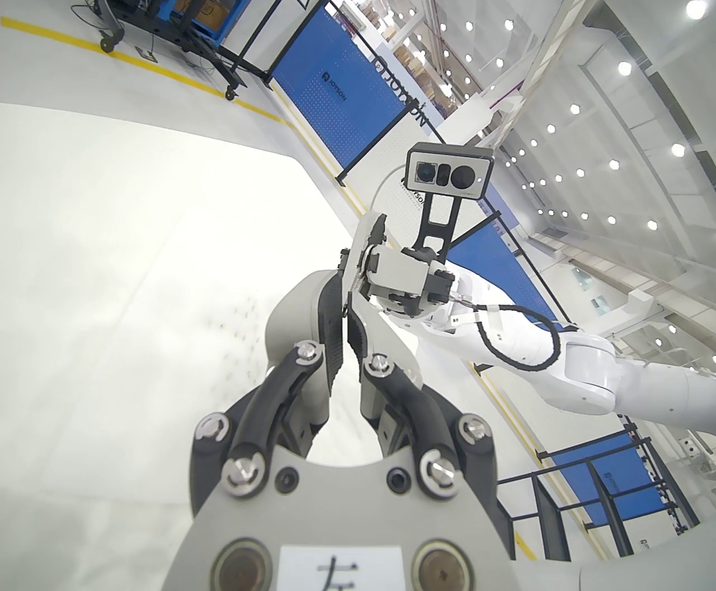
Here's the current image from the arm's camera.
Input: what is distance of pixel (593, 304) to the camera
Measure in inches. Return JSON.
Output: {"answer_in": 190}
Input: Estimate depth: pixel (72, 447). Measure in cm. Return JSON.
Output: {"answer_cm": 16}
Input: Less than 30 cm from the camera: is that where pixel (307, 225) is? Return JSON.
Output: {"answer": false}
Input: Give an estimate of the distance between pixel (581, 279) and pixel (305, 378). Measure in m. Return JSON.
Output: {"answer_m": 6.74}
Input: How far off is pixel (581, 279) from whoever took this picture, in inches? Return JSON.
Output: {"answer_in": 198}
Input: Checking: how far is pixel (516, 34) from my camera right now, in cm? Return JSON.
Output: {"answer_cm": 384}
